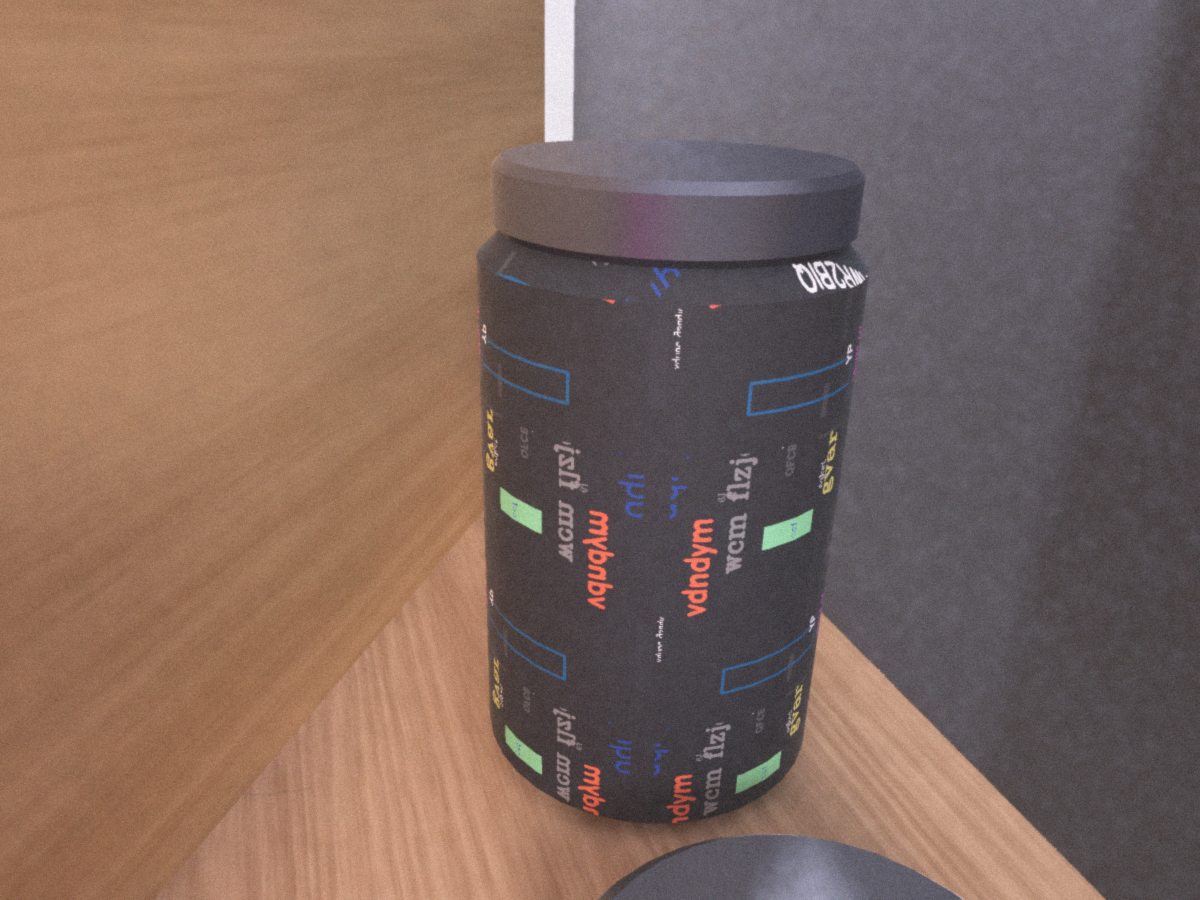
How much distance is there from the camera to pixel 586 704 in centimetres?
19.9

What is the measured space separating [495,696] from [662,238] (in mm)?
122

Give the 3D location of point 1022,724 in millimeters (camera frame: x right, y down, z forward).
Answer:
(157, 102, 345)

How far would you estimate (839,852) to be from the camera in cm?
16.6

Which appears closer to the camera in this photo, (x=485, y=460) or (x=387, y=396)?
(x=485, y=460)

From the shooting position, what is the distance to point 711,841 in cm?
16.8

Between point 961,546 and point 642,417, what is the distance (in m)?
0.243

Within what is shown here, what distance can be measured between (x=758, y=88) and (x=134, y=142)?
0.374m

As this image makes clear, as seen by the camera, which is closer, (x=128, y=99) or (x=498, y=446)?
(x=128, y=99)

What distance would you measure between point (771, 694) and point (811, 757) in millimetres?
45

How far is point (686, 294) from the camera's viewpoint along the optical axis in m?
0.161

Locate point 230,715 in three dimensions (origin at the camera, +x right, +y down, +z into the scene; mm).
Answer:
(-84, 61, 212)

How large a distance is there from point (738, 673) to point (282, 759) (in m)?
0.118

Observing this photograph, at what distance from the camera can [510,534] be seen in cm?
19.7

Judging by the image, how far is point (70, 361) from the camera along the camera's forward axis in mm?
155

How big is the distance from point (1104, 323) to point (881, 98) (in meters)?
0.145

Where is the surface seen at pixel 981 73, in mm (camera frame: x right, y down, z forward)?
(135, -133, 328)

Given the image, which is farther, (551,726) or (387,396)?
(387,396)

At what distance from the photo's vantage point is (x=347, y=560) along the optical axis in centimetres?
25.7

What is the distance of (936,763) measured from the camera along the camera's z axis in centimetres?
23.7

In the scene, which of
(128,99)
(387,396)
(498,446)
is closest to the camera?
(128,99)

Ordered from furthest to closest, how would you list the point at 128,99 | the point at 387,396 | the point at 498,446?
the point at 387,396
the point at 498,446
the point at 128,99

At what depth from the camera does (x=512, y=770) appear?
0.231 meters
